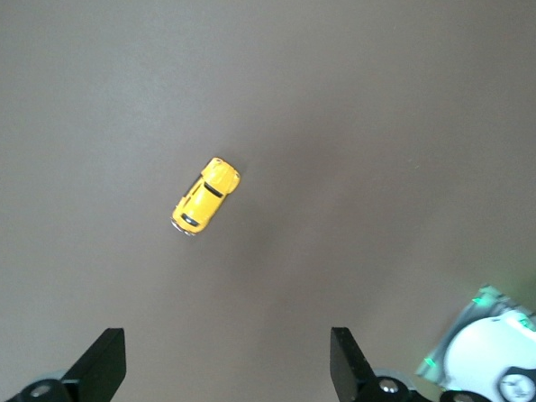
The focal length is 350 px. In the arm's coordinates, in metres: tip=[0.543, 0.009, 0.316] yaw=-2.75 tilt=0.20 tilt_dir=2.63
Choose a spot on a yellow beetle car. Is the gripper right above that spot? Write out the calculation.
Yellow beetle car: at (218, 179)
Where the gripper would land: (213, 197)
Offset right in the image ≈ 0.007 m
Offset up in the image ≈ 0.022 m
Image right, in the arm's axes = (cos(yaw), sin(yaw)) = (cos(-2.75), sin(-2.75)) = (-0.924, -0.382)
Image up, in the arm's axes = (-sin(yaw), cos(yaw)) = (0.382, -0.924)
Move = offset right × image right + offset up × image up = 0.007 × (-0.924, -0.382) + 0.022 × (0.382, -0.924) = (0.002, -0.023) m
Goal = tip + move = (0.543, 0.009) + (0.002, -0.023) = (0.545, -0.014) m
Length of the move = √(0.002² + (-0.023)²) = 0.023 m
Lined up (within 0.02 m)? 0.023 ≥ 0.02, so no
